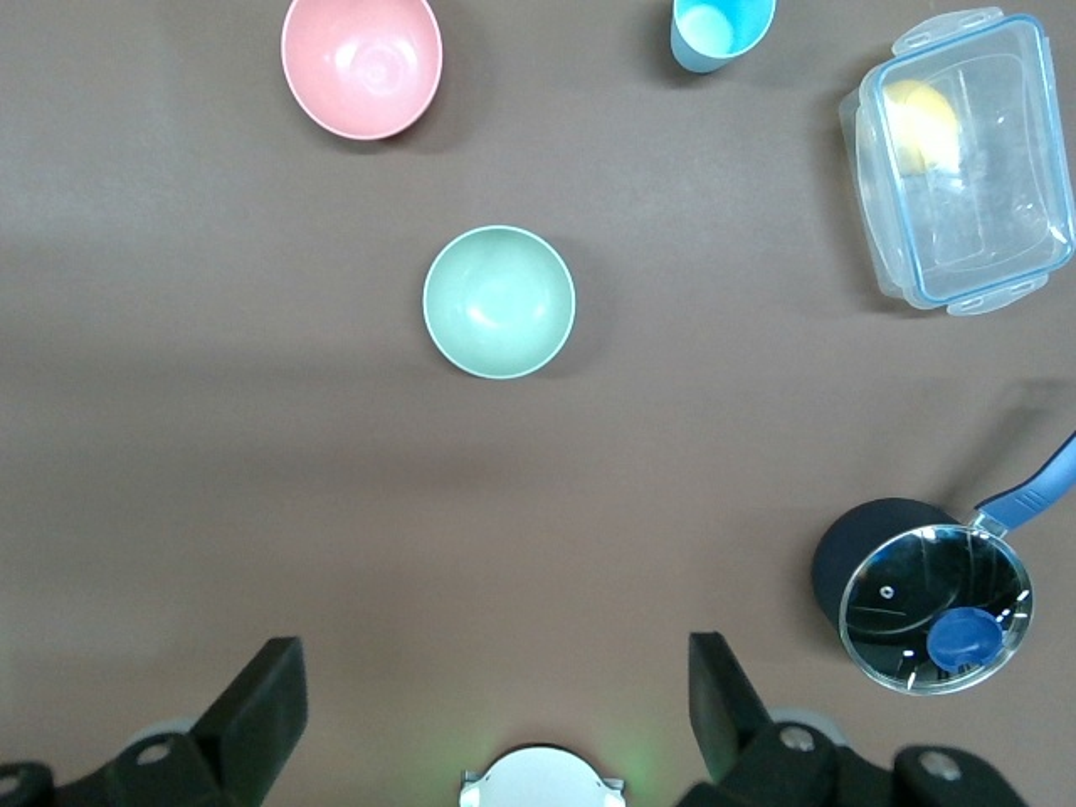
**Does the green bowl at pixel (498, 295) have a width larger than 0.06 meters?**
yes

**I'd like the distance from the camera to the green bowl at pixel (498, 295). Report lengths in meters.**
0.617

